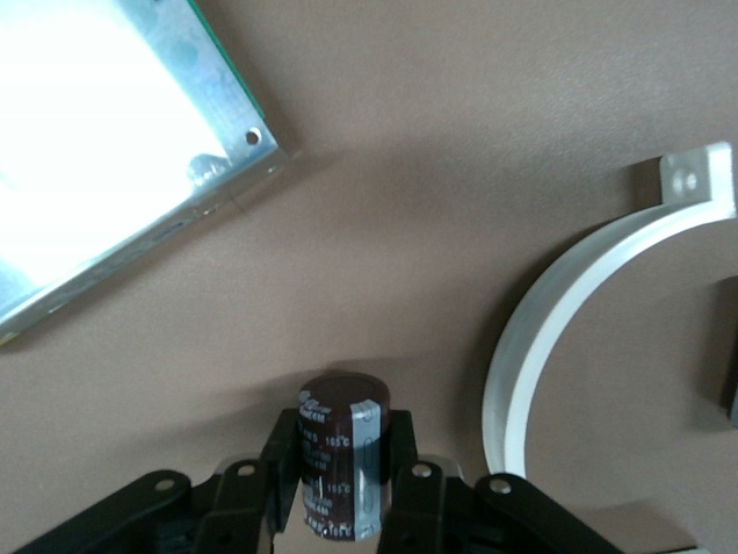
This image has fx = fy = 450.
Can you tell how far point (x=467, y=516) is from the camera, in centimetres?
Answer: 10.6 centimetres or so.
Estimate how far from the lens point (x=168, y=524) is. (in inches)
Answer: Estimated at 4.1 inches.
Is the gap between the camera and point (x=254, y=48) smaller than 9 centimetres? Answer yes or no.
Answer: no
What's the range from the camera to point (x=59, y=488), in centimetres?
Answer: Roughly 16.8 centimetres from the viewpoint.
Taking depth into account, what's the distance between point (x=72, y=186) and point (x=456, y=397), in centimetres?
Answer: Around 14.5 centimetres.
